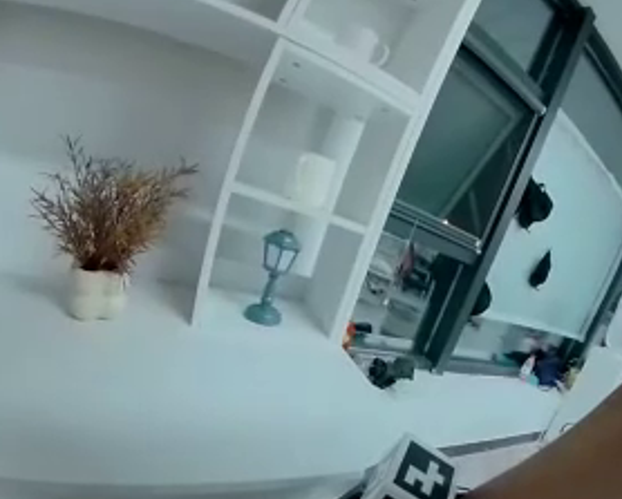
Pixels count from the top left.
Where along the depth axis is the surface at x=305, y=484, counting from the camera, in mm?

It's 321 mm away.

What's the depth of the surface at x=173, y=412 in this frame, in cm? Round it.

Around 38 cm.

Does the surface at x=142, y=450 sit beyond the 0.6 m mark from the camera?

no

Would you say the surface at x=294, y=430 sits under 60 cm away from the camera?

yes

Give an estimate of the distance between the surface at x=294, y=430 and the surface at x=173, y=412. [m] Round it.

Just about 0.15 m.

